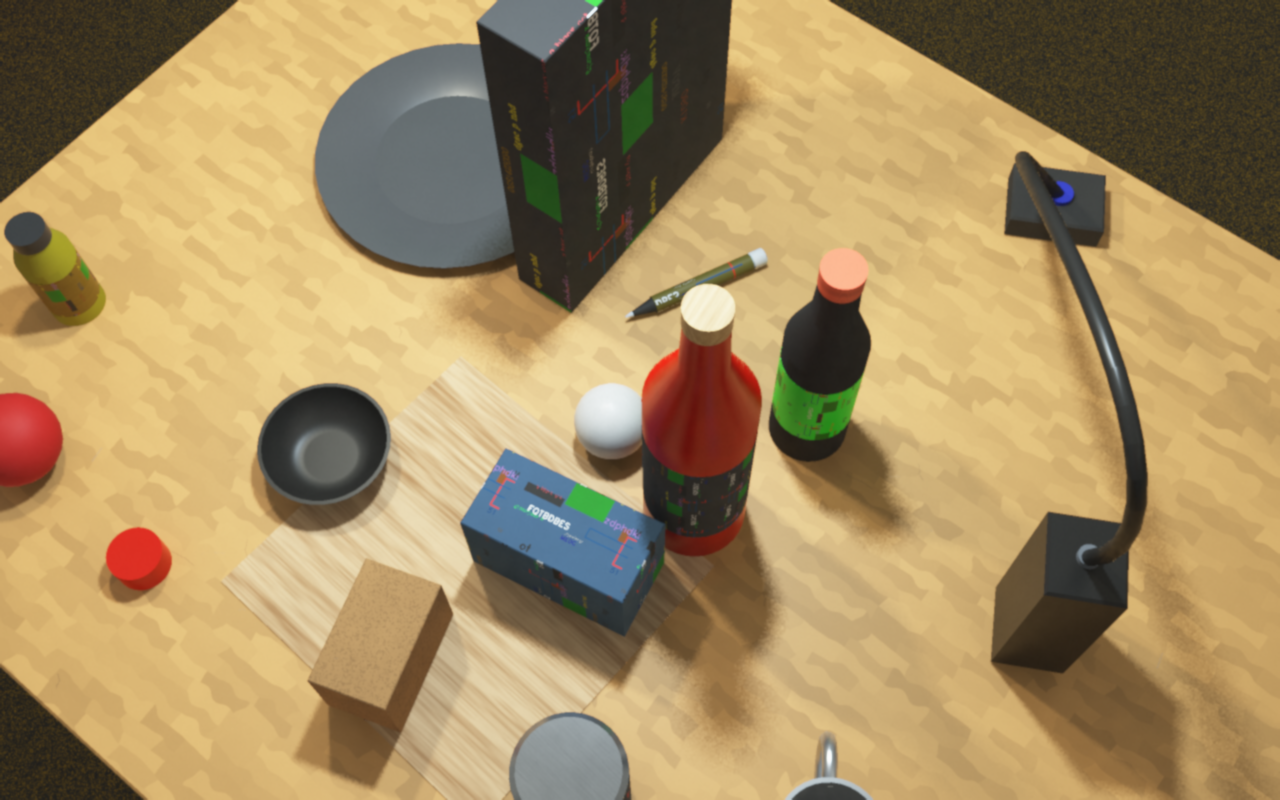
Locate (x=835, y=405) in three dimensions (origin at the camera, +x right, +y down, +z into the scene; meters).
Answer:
(0.137, 0.004, 0.978)

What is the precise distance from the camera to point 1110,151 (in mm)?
2016

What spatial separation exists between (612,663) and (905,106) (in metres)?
0.550

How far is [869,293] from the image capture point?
1.128m

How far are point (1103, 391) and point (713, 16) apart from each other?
416mm

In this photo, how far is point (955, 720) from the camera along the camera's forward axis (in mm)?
976

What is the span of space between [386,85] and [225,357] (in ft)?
0.923

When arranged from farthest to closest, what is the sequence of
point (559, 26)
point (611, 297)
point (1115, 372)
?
point (611, 297)
point (559, 26)
point (1115, 372)

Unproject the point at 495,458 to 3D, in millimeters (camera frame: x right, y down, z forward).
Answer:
(-110, 45, 1065)

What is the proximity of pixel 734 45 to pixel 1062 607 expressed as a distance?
23.80 inches

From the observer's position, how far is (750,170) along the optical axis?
118.1 cm

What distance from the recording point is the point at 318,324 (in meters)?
1.119

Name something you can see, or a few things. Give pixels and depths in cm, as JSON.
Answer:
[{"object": "bowl", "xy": [324, 443], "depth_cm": 106.8}, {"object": "cylinder", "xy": [138, 558], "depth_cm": 100.9}]

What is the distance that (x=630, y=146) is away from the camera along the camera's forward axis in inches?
40.63

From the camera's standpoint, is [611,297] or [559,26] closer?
[559,26]

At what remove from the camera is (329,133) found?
118.5 cm

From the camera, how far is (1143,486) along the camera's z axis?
28.44 inches

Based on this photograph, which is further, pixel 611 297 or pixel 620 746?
pixel 611 297
